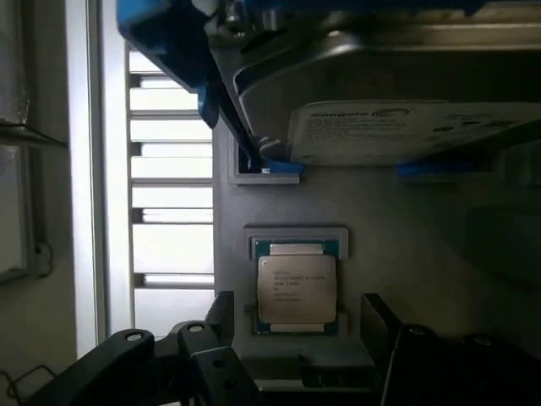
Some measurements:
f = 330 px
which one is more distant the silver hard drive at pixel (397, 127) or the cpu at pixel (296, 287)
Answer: the cpu
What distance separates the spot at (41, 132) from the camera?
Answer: 101.0 centimeters
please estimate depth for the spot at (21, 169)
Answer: 94.4 centimeters
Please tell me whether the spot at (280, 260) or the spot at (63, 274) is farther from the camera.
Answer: the spot at (63, 274)
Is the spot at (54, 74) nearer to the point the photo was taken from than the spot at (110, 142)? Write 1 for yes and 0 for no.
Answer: 0
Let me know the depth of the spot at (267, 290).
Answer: 18.1 centimeters
